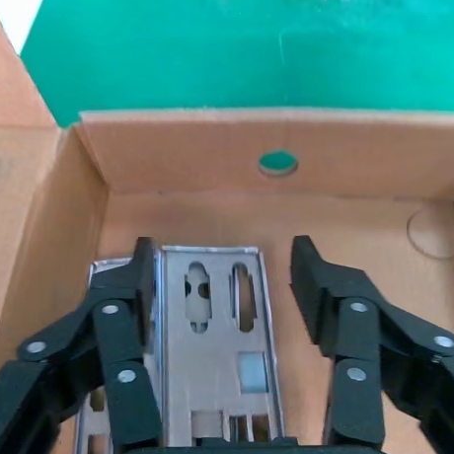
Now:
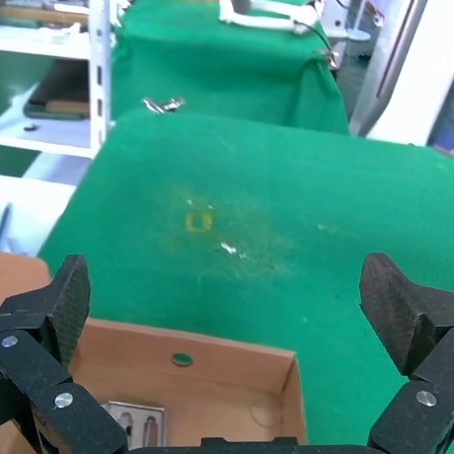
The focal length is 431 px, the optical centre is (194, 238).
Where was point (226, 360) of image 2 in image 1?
[361, 153]
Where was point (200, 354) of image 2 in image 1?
[310, 148]
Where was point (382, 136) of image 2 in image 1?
out of view
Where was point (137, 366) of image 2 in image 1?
[202, 186]
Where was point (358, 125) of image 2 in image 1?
out of view
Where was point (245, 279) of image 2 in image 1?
[357, 31]
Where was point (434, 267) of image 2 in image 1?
out of view
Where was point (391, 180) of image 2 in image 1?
out of view
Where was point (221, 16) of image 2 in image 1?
out of view
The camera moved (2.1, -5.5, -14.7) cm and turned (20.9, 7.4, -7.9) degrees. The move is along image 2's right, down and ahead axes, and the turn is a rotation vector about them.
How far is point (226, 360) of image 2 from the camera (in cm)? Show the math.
Same point in image 1: (361, 153)
Lens distortion: small
With the camera's turn undone = (361, 153) rotated by (-20.9, -7.4, 7.9) degrees = (299, 331)
Parallax in x = 299 - 226 = 73 px
Pixels from centre = 299 - 194 = 105 px
Depth = (focal length * move right - pixels from centre * move ahead) / parallax = (431 * 2.1 - 105 * (-14.7)) / 73 = (905.1 - (-1543.5)) / 73 = 2448.6 / 73 = 33.5 cm
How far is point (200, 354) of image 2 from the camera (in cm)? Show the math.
Same point in image 1: (310, 148)
Lens distortion: small
With the camera's turn undone = (310, 148) rotated by (-20.9, -7.4, 7.9) degrees = (251, 320)
Parallax in x = 251 - 200 = 51 px
Pixels from centre = 251 - 194 = 57 px
Depth = (focal length * move right - pixels from centre * move ahead) / parallax = (431 * 2.1 - 57 * (-14.7)) / 51 = (905.1 - (-837.9)) / 51 = 1743 / 51 = 34.2 cm
